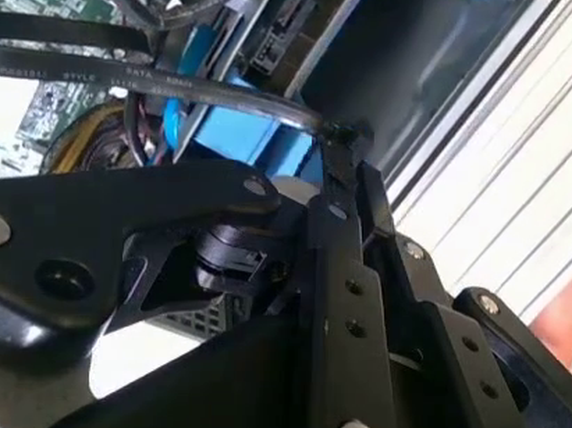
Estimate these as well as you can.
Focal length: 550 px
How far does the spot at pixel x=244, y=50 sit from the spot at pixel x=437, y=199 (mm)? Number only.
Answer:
251
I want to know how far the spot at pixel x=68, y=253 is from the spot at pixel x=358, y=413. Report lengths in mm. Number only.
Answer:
43
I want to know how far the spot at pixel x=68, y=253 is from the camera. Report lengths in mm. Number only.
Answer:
75
